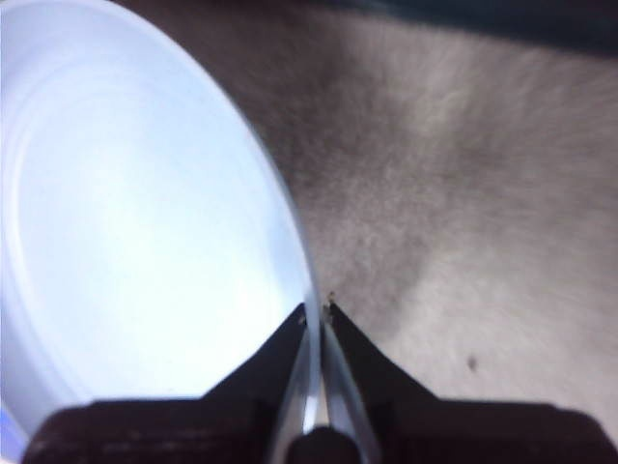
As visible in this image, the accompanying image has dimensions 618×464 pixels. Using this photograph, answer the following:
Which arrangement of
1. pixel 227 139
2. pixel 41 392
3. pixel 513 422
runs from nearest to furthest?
pixel 513 422
pixel 227 139
pixel 41 392

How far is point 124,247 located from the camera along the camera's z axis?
17.6 cm

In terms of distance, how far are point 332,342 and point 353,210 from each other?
7.5 centimetres

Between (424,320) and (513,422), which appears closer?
(513,422)

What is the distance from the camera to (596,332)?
15.6 centimetres

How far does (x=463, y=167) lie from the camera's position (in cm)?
15.5

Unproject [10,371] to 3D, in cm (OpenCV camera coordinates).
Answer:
(-13.6, 6.2, 19.2)

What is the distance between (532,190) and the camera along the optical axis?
0.151 m

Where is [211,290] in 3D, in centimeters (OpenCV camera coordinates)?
(-4.0, 2.3, 16.5)

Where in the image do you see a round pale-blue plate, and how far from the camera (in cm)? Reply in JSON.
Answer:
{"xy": [135, 221], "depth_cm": 17.1}

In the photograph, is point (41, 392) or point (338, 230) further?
point (41, 392)

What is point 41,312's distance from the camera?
0.198 m

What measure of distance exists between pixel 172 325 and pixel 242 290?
0.130 ft

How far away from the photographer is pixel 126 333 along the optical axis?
18.5cm

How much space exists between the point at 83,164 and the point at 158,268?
0.049 m

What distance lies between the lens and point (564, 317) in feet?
0.516

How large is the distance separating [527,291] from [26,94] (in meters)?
0.198

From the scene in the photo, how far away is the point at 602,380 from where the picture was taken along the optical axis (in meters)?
0.159
